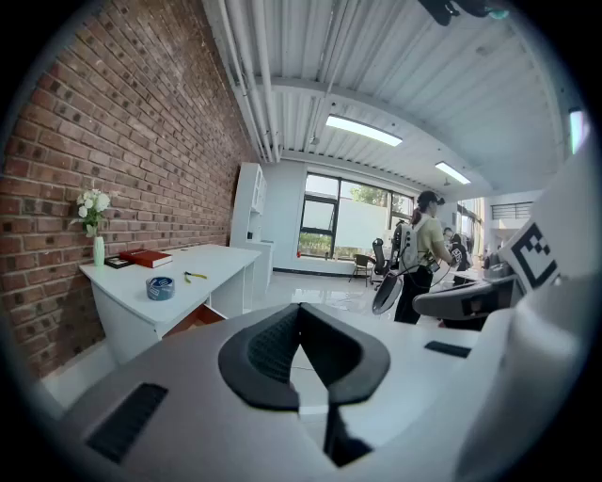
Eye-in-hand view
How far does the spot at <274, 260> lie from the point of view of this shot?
3.168 m.
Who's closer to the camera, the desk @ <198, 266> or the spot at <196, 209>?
The desk @ <198, 266>.
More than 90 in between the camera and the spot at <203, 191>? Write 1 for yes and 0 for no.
0
